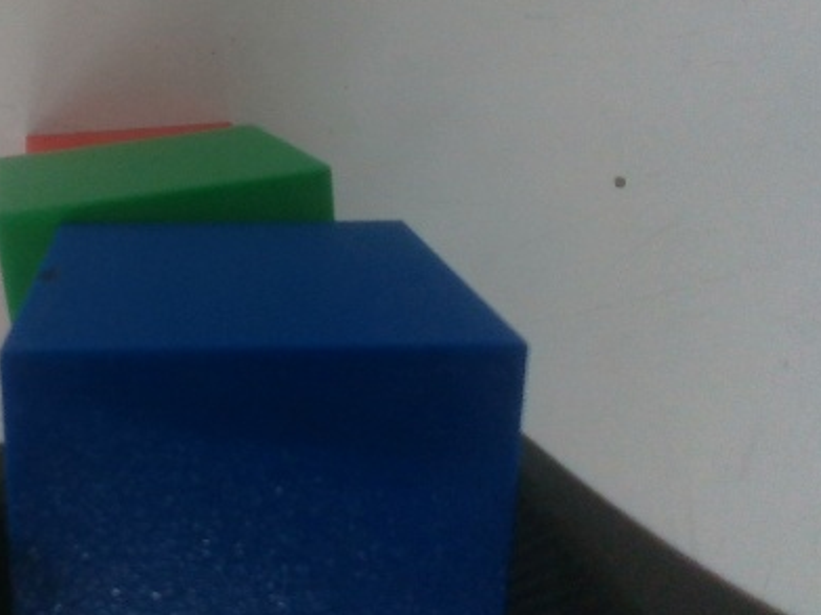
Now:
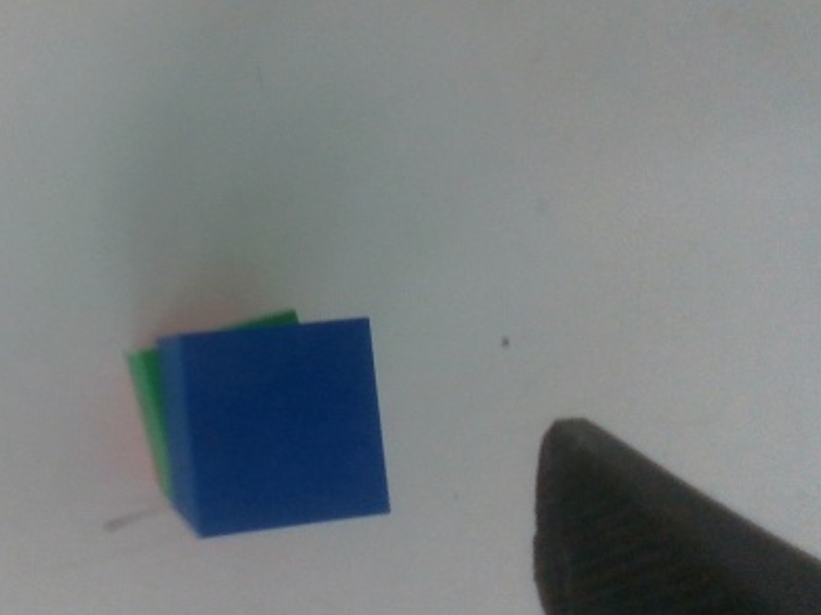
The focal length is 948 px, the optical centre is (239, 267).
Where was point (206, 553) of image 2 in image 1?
hidden
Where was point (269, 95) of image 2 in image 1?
out of view
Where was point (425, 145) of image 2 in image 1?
out of view
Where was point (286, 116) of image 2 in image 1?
out of view
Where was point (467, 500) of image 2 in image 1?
hidden
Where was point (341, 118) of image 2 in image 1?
out of view
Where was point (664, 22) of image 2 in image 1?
out of view
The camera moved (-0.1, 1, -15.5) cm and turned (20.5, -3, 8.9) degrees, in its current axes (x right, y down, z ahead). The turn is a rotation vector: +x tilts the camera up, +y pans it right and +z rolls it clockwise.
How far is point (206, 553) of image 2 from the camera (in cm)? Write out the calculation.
Same point in image 1: hidden, so can't triangulate
Depth ≈ 36.8 cm
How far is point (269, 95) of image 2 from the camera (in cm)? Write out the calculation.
Same point in image 1: out of view, so can't triangulate
Depth ≈ 39.6 cm
